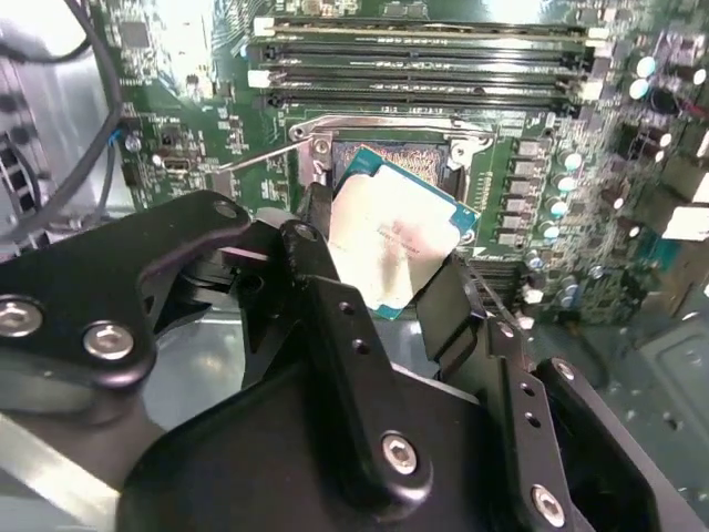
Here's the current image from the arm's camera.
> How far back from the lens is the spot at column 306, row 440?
6.6 centimetres or so.
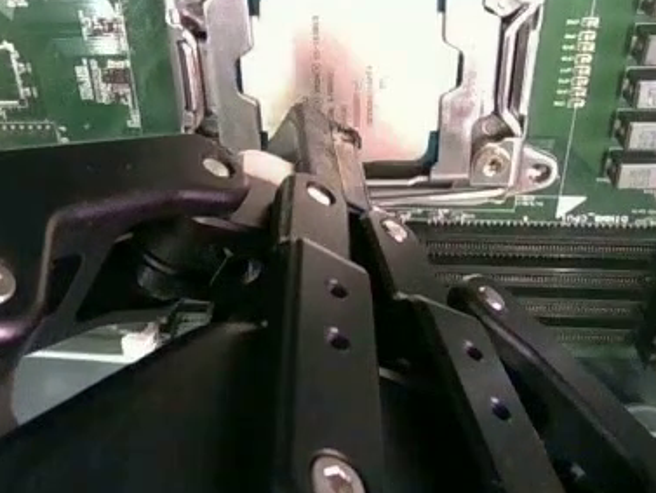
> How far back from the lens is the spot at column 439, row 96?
16.1 centimetres or so.
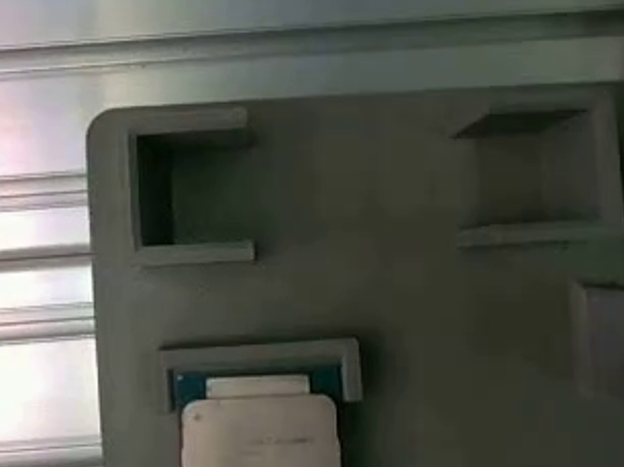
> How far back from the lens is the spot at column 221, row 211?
23.7 centimetres or so.
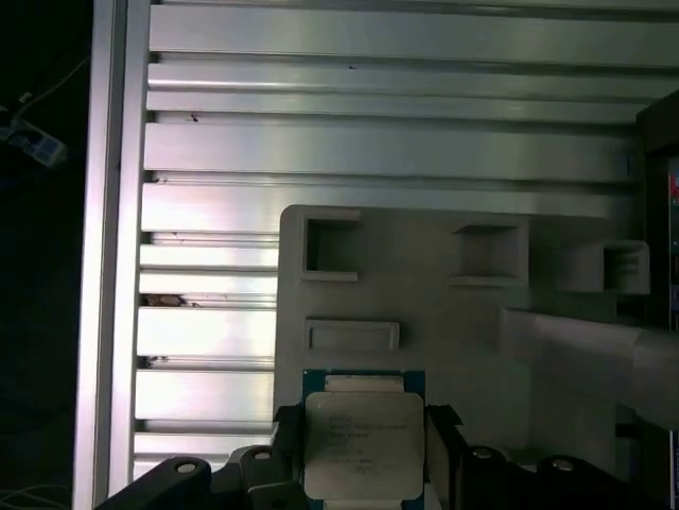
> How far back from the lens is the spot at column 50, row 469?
105.7 centimetres or so.
